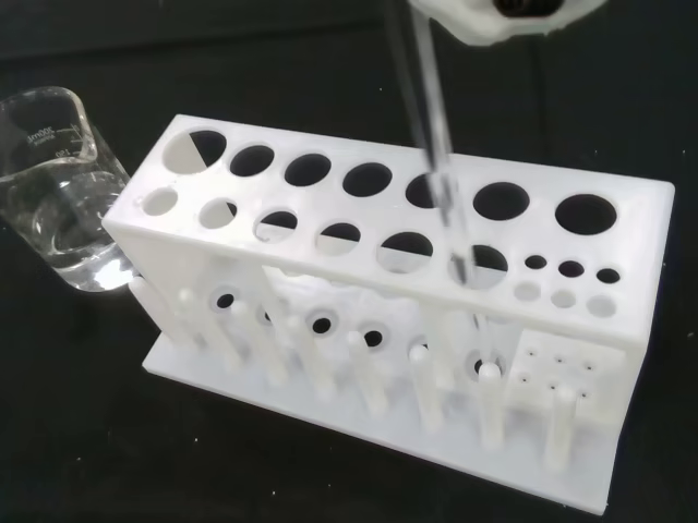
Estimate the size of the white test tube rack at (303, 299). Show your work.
Real size: about 22.6 cm
Opposite edges: (109, 213), (644, 351)
Apparent size = sqrt((644 - 109)^2 + (351 - 213)^2) = 553 px
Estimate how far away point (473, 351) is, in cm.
32.3
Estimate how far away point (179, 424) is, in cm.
33.4
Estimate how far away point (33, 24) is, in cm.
58.4
